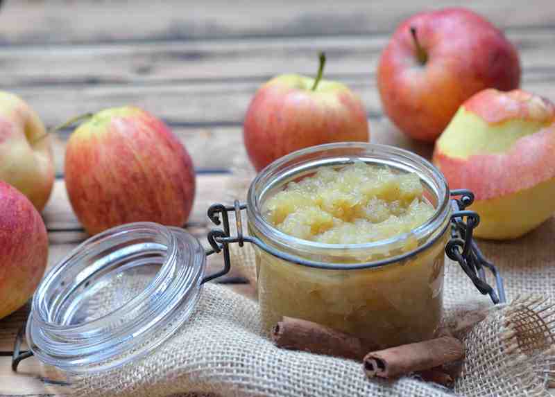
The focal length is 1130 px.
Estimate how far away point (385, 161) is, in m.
0.508
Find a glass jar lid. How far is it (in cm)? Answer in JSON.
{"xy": [115, 297], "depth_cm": 52.9}
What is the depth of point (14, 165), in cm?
57.4
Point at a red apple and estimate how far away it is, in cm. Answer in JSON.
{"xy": [441, 68], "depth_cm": 63.4}
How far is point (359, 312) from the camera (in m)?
0.454
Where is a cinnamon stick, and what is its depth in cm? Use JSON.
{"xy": [318, 339], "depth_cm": 45.5}
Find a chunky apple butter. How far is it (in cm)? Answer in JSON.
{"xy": [358, 224], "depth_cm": 46.3}
